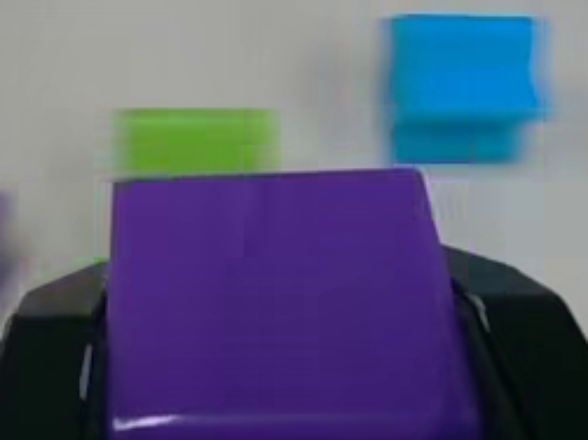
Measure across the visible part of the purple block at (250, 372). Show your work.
Real size ≈ 2.8 cm
Edges: (108, 372), (469, 372)
Size in the image = 469 - 108 = 361 px
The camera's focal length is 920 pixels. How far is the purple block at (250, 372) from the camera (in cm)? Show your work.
Depth = focal length × real size / size in the image = 920 × 2.8 / 361 = 7.1 cm
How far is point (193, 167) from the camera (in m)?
0.179
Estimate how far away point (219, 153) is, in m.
0.179
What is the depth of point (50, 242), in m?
0.193
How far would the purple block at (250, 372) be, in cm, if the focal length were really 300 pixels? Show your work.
Depth = focal length × real size / size in the image = 300 × 2.8 / 361 = 2.3 cm
